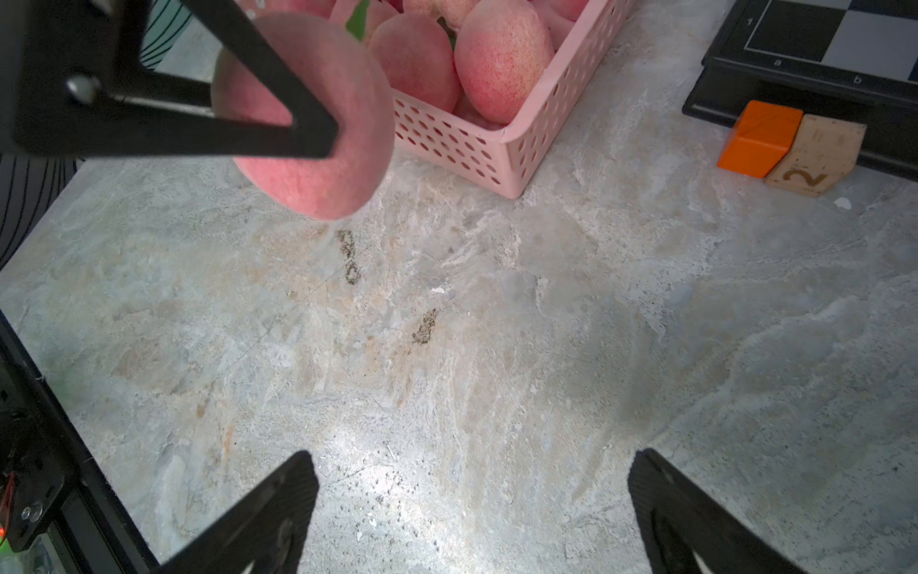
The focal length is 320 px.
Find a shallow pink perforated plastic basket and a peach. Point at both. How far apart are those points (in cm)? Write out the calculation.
Shallow pink perforated plastic basket: pixel (495, 158), depth ~ 21.2 cm
Peach: pixel (409, 44), depth ~ 23.4 cm
Difference across the image ~ 10.5 cm
Depth difference = 23.4 - 21.2 = 2.2 cm
Total distance = sqrt(difference across the image**2 + depth difference**2) = sqrt(10.5**2 + 2.2**2) = 10.7 cm
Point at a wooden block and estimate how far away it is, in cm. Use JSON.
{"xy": [820, 158], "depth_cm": 18.6}
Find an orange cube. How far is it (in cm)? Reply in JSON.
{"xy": [760, 140], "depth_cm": 19.8}
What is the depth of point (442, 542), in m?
0.210
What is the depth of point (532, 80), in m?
0.235
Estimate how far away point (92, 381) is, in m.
0.333
